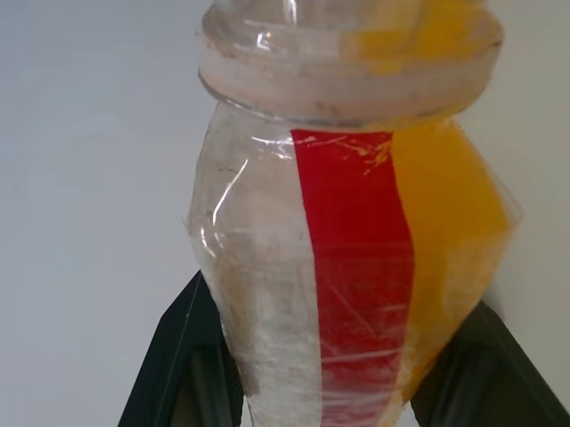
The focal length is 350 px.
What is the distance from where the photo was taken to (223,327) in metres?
0.064

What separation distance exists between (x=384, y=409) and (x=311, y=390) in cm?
1.7

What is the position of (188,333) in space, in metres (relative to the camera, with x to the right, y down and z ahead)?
(-0.018, 0.022, 0.064)

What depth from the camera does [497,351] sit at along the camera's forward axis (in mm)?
62

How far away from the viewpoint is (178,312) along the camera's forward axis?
0.228 ft

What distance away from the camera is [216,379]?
2.53 inches

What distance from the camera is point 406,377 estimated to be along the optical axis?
0.222 feet

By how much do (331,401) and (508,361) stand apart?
0.108ft

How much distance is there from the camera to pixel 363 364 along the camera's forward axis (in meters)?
0.064

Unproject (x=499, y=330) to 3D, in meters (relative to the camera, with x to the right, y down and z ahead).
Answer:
(0.041, 0.022, 0.066)

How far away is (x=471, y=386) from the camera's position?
0.064 m

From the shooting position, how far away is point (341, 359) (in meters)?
0.064

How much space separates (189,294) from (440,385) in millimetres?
53

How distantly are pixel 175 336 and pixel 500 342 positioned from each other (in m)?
0.060

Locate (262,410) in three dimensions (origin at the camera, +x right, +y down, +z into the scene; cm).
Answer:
(-0.5, 4.2, 7.4)

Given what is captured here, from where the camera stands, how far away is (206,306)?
2.64 inches
